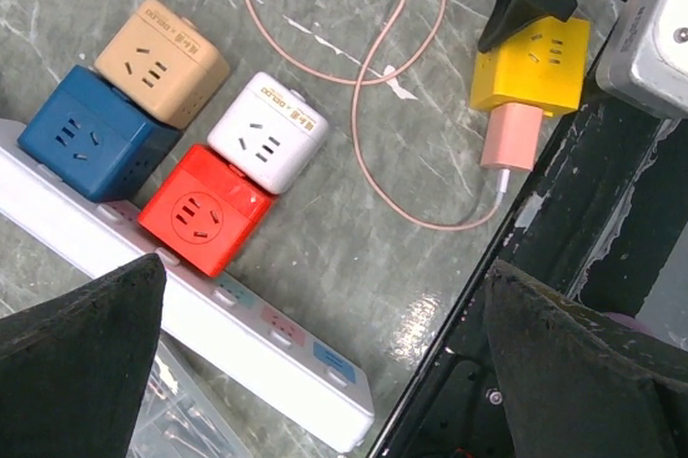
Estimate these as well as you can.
Question: If the yellow plastic cube socket were shoved to the left across the picture, would it head toward the edge or the middle?
Answer: the middle

Question: If the items were numbered upward starting from the bottom of the picture, which of the pink rectangular plug or the yellow plastic cube socket gets the larger number?
Answer: the yellow plastic cube socket

